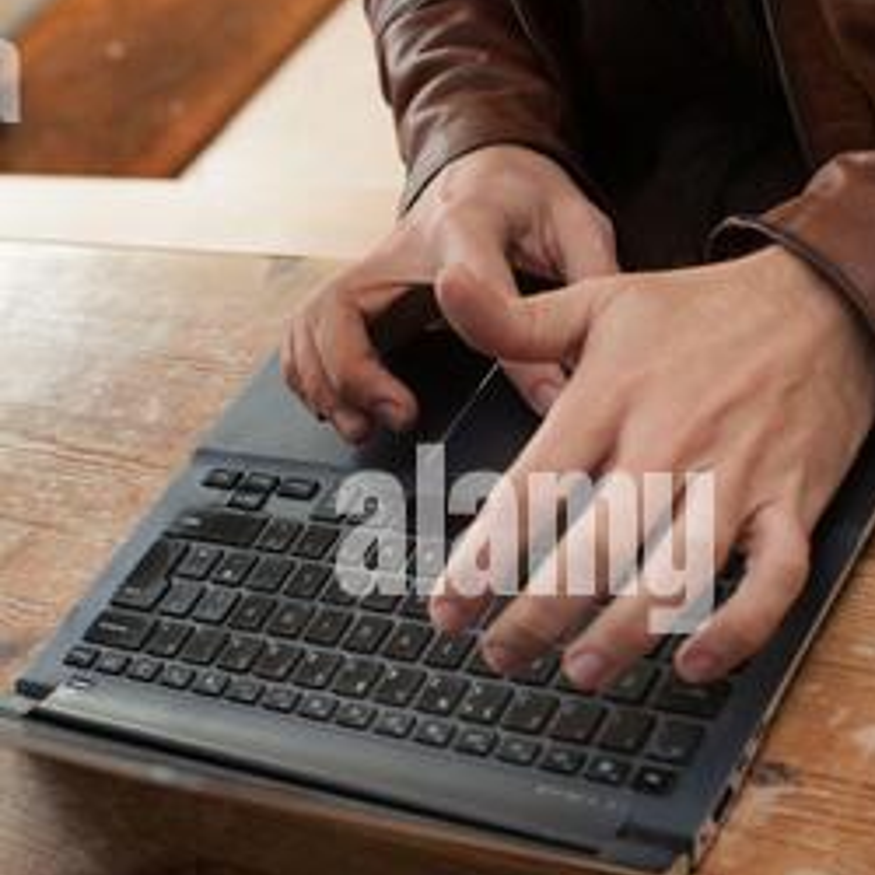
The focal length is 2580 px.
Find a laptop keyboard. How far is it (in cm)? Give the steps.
Location: (369, 645)
Edges: (131, 575), (698, 750)
Apparent size = sqrt((698 - 131)^2 + (750 - 575)^2) = 593 px
True size ≈ 25.5 cm
Depth = focal length * true size / apparent size = 2580 * 25.5 / 593 = 110.9 cm
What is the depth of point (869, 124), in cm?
125.2
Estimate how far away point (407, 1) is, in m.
1.441
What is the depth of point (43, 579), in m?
1.255
